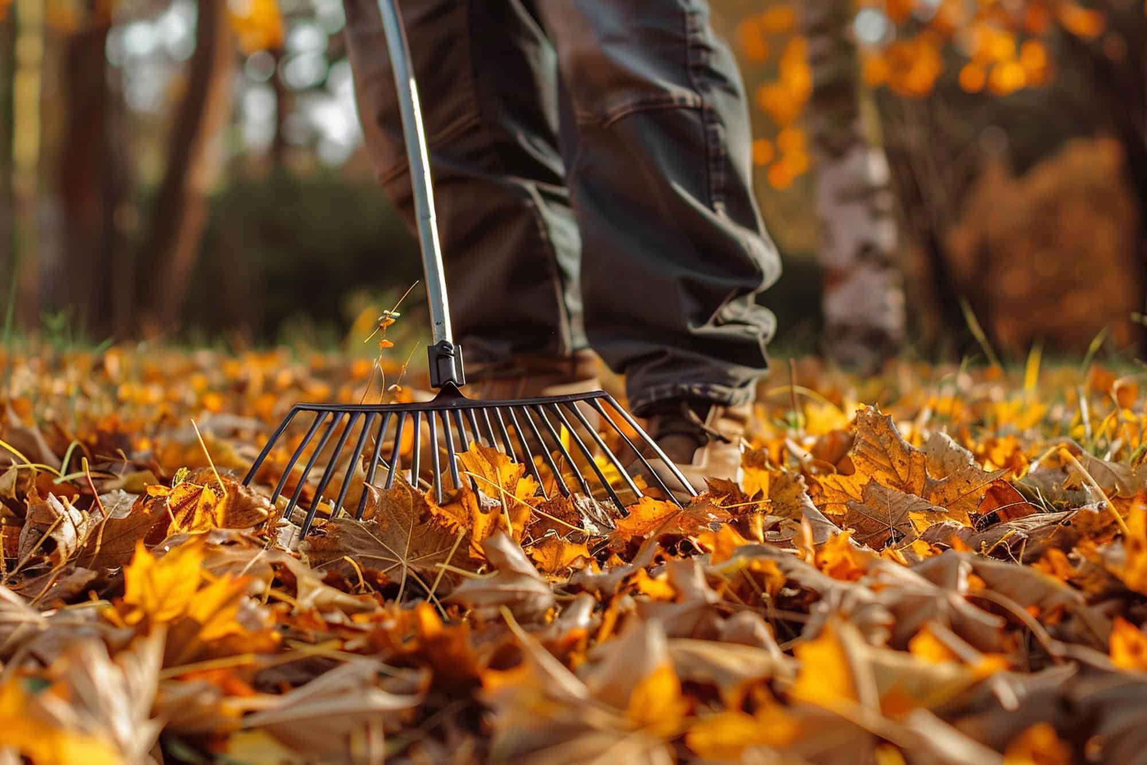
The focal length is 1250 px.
The distance from the camera to the black rake tine near (328,473) is 109.0 cm.
Of the leather boot near (699,442) and the curled dry leaf near (392,542), the one in front from the camera's view is the curled dry leaf.
The spot at pixel (15,629) sits 86.8 cm from the camera.
The brown dry leaf near (339,706) is at a depth of 77.5 cm.
Checking the spot at pixel (720,263) against the spot at pixel (320,555), the one with less depth is the spot at pixel (320,555).
By my estimate, the spot at pixel (497,42) is 165.0 cm from the camera.
Taking depth into account, the spot at pixel (497,42) and the brown dry leaf near (339,706) are 109.2 cm apart.
